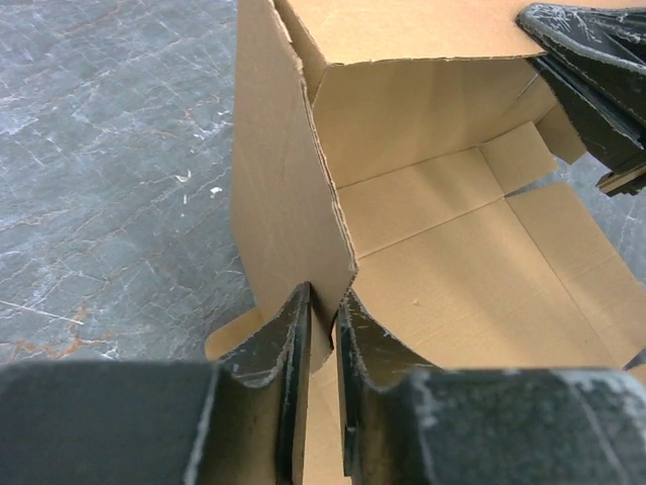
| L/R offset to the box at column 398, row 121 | 5 cm right |
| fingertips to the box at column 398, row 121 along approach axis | 16 cm |
